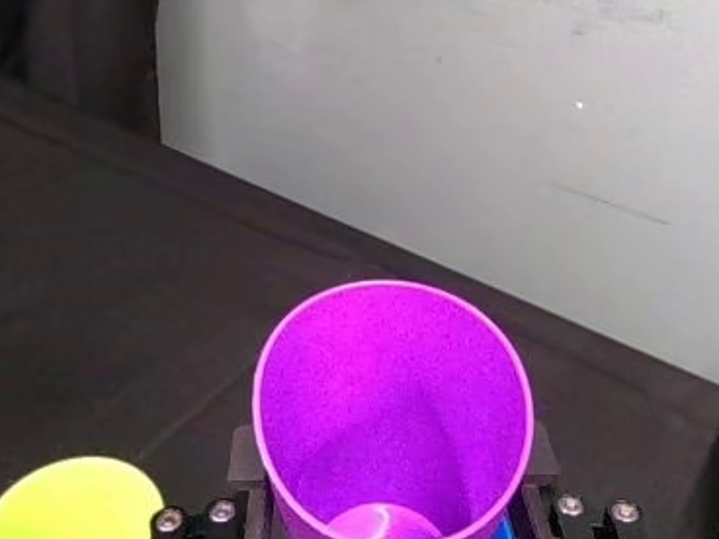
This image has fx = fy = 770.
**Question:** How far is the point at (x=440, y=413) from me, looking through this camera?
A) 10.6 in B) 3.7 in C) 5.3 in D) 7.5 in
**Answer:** D

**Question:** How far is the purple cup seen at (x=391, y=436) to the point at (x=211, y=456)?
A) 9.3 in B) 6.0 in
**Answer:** A

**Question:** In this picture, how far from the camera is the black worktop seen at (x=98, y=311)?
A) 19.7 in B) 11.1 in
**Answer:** A

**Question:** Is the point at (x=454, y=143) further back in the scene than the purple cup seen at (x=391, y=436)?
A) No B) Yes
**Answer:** B

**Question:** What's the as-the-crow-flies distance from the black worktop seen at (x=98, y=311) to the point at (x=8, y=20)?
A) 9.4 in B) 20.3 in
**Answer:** B

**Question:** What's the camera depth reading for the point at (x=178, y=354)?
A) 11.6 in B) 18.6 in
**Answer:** B

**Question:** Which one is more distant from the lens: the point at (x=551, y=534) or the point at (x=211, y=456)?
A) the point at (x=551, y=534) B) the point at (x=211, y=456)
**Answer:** B

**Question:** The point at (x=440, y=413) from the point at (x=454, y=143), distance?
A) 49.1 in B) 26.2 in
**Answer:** B

